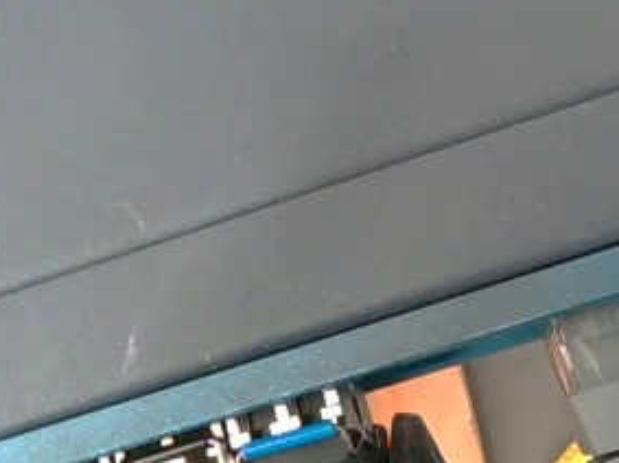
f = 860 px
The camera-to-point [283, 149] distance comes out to 4 inches.
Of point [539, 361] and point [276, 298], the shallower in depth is point [276, 298].
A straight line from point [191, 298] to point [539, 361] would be 12 inches long.
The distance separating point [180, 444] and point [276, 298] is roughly 1 inch.
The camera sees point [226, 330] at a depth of 4 inches.
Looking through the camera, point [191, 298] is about 4 inches away.
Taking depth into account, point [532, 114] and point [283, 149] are 1 inch apart.
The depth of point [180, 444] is 4 inches.
